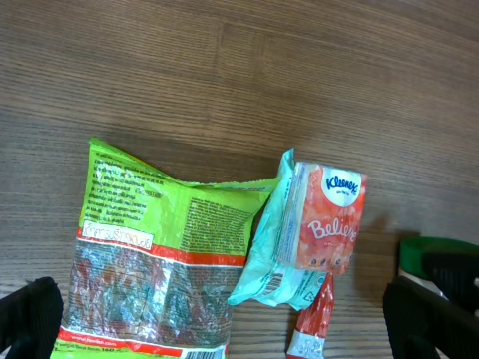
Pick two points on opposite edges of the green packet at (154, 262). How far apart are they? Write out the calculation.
Physical size ~ 12.1 cm
Endpoints: (75, 248), (238, 278)
Size in pixels = sqrt((238 - 75)**2 + (278 - 248)**2) = 166 px
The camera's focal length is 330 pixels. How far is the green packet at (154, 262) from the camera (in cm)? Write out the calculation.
Distance = focal length * physical size / size in pixels = 330 * 12.1 / 166 = 24.1 cm
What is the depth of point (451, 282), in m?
0.227
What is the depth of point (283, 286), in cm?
25.2
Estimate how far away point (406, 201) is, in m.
0.322
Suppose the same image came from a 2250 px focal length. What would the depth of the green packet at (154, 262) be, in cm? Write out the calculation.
Distance = focal length * physical size / size in pixels = 2250 * 12.1 / 166 = 164.0 cm
